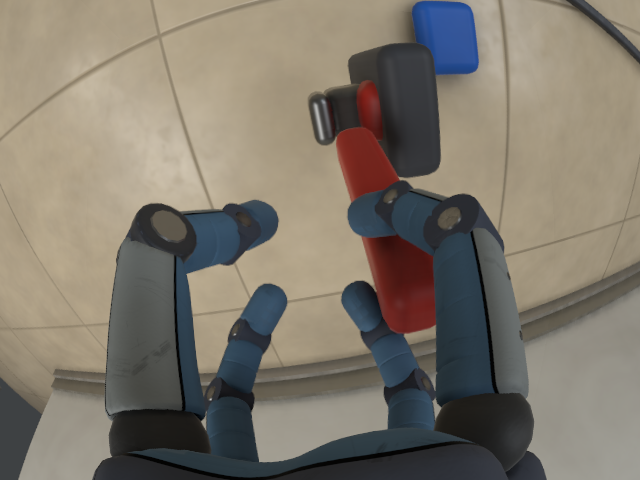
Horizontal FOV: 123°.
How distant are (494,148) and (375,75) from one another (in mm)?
418

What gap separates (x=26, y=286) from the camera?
62.0cm

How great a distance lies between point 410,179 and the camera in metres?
0.534

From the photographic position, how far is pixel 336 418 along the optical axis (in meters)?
0.691

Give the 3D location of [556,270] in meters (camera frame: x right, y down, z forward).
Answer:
(0.718, 0.093, 0.703)

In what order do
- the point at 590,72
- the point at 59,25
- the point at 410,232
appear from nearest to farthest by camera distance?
the point at 410,232, the point at 59,25, the point at 590,72

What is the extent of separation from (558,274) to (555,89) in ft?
1.853

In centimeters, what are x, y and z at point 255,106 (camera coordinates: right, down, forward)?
(-10.6, -21.9, 44.8)

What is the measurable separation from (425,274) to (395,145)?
15.5cm

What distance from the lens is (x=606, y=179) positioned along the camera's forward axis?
1.786ft

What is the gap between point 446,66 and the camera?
1.263 feet

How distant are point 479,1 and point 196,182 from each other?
0.617m

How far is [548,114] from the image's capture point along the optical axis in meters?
0.461

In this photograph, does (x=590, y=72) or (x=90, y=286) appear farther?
(x=90, y=286)

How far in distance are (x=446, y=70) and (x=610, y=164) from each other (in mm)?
612

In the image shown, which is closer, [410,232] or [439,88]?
[410,232]

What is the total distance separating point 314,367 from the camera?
2.629ft

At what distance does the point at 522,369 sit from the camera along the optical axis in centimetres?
4.1

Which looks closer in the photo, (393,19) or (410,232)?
(410,232)

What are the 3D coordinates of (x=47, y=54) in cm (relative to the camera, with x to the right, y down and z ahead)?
(-53.7, -36.6, 32.6)

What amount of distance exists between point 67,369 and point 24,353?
12.25 inches

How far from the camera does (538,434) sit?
491mm

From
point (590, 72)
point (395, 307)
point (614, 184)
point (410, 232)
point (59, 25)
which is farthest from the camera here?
point (614, 184)
